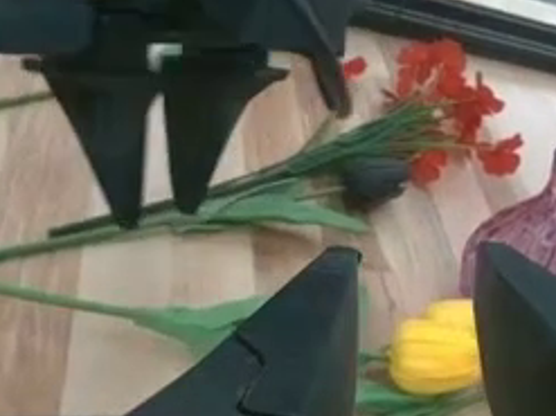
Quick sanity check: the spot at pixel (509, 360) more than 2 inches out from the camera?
Yes

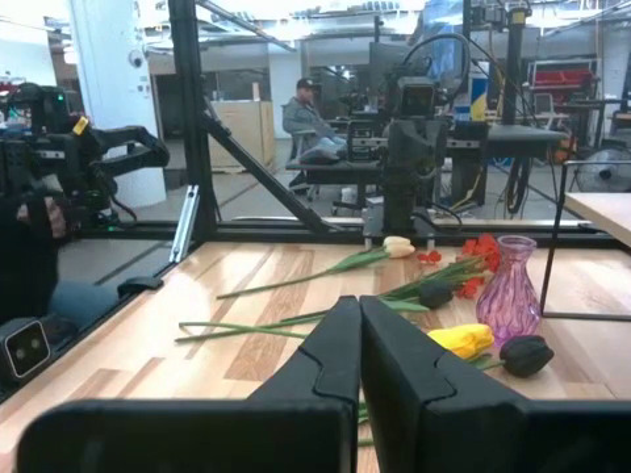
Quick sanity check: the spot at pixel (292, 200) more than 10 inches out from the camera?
Yes

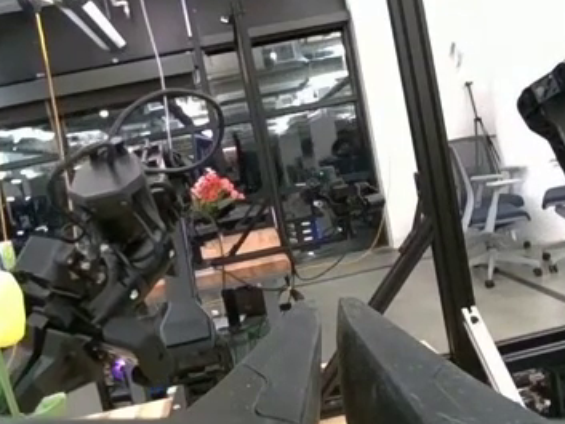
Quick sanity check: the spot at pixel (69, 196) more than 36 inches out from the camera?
No

